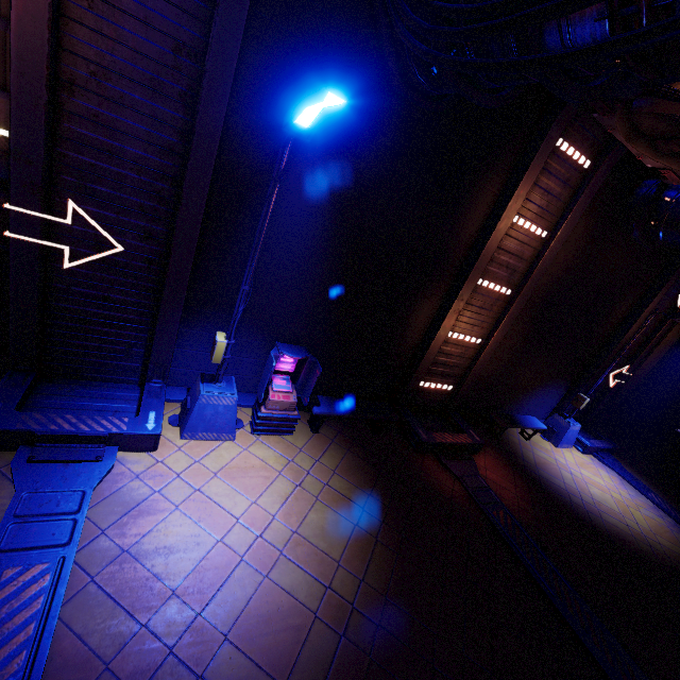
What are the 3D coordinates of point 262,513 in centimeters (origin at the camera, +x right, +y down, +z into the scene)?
(-134, 302, 591)

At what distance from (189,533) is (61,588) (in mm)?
1531

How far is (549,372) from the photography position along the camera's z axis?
12906mm

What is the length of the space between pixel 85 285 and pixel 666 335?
19.2 metres

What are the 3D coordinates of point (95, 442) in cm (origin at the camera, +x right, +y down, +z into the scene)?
(-403, 169, 559)

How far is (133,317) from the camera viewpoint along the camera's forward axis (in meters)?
6.48

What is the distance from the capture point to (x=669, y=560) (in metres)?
9.27

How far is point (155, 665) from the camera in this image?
3803 mm

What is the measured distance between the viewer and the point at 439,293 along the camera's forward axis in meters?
9.07

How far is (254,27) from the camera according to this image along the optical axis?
516 cm

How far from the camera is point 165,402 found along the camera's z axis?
7.34 m

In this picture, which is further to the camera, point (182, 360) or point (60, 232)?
point (182, 360)

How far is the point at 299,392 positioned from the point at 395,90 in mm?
6248

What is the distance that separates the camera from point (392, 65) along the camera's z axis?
19.1 feet

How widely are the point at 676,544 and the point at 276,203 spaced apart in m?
14.6

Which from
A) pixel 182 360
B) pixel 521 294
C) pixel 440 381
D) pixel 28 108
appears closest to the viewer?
pixel 28 108

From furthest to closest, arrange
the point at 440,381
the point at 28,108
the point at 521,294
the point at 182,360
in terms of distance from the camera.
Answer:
1. the point at 440,381
2. the point at 521,294
3. the point at 182,360
4. the point at 28,108

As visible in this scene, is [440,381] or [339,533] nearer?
[339,533]

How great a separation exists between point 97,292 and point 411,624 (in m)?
7.58

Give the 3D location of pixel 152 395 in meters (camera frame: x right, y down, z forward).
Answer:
(-3.72, 1.11, 6.75)

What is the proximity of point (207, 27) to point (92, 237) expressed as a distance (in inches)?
143

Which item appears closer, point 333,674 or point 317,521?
point 333,674

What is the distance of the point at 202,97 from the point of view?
5051 millimetres
